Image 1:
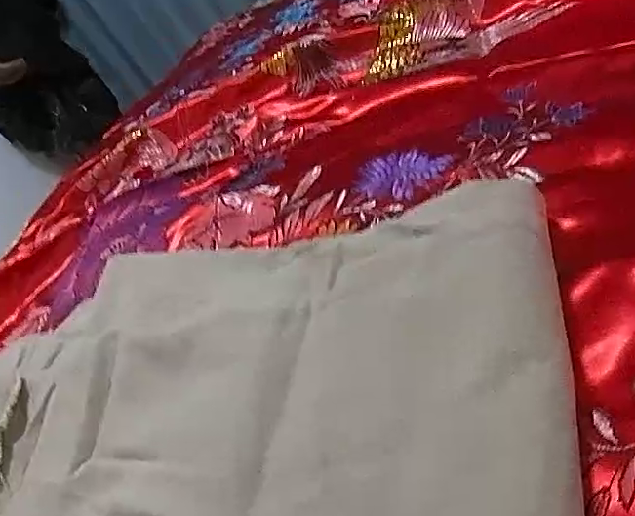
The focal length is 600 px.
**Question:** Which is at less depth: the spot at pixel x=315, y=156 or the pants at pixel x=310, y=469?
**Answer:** the pants at pixel x=310, y=469

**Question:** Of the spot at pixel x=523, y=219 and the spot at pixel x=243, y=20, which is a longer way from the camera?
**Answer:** the spot at pixel x=243, y=20

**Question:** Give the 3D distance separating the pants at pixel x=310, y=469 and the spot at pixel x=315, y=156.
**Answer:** about 27.6 cm

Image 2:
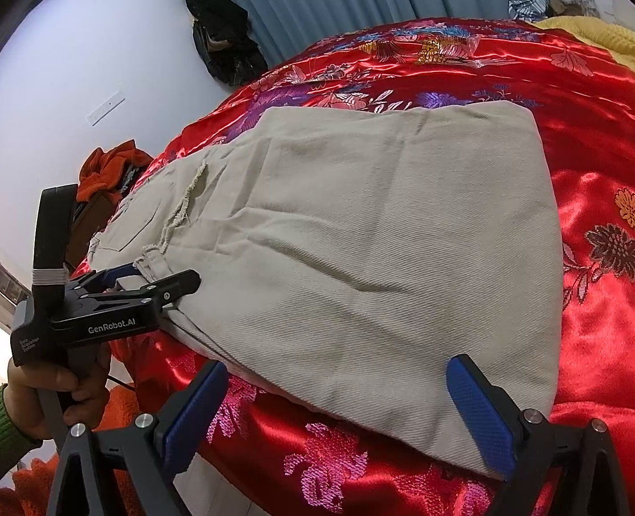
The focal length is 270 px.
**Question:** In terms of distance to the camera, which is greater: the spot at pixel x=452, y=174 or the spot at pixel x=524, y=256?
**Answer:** the spot at pixel x=452, y=174

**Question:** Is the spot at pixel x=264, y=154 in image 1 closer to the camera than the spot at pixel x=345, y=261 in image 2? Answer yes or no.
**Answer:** no

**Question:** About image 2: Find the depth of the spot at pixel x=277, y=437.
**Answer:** about 9.9 cm

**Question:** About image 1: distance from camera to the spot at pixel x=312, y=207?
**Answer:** about 36.6 cm

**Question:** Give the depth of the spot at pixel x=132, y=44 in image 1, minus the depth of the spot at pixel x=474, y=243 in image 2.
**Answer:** 257.8 cm

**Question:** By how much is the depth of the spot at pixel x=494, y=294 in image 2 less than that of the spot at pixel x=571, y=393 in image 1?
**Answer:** 7.2 cm

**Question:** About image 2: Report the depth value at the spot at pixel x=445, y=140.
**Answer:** about 14.9 cm

